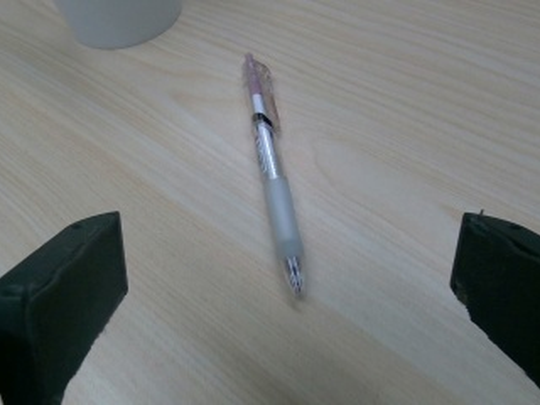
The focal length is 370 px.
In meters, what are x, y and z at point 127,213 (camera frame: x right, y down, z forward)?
(-0.070, 0.005, 0.176)

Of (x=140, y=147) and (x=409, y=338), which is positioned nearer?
(x=409, y=338)

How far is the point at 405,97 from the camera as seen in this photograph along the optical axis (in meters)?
0.208

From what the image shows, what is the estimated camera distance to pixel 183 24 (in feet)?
0.829

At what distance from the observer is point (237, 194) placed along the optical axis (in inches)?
7.04

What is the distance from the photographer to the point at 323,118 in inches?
7.95

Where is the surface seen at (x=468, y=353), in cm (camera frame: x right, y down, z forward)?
(7.4, 5.7, 13.9)

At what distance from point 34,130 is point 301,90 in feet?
0.514

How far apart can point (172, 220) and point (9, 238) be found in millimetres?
80

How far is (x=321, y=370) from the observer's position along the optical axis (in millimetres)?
138

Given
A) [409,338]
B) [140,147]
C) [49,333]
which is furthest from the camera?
[140,147]

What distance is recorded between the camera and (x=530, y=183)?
17.6 centimetres

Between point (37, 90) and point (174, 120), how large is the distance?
0.319ft

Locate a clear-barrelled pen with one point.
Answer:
[272,166]

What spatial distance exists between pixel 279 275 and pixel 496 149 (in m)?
0.128

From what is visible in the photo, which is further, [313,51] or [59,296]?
[313,51]

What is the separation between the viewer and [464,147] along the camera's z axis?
0.188 m

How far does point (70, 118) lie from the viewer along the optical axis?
21.0 cm
